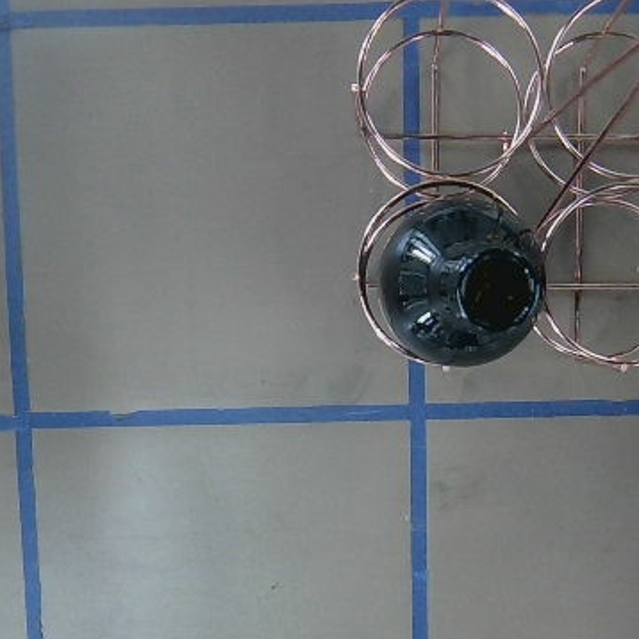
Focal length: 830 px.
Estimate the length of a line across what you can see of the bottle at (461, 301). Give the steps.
Physical size ≈ 6.9 cm
Edges: (461, 197), (461, 365)
Size in the image = 365 − 197 = 168 px
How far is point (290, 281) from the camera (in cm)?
49.6
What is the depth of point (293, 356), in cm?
50.1
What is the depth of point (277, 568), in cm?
51.5
